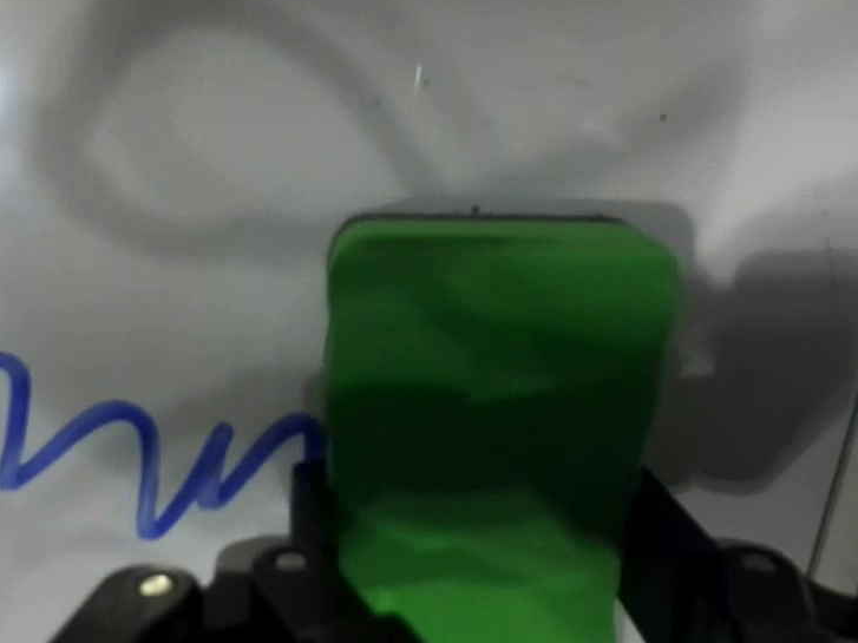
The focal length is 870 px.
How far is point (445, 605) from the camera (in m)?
0.156
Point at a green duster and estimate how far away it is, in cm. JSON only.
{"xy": [497, 430], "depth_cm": 14.4}
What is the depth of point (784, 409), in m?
0.165
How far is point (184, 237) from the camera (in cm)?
15.8
